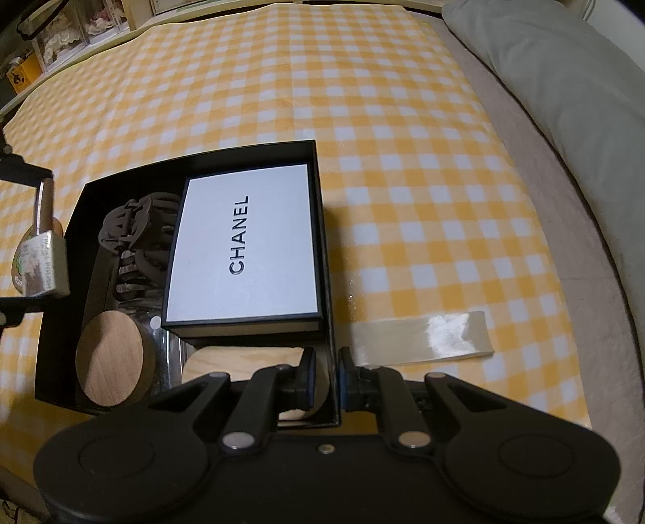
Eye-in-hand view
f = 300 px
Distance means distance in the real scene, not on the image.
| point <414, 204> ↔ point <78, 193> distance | 15 inches |
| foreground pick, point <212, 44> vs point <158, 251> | point <158, 251> |
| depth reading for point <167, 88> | 12 inches |
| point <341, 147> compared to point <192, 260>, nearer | point <192, 260> |
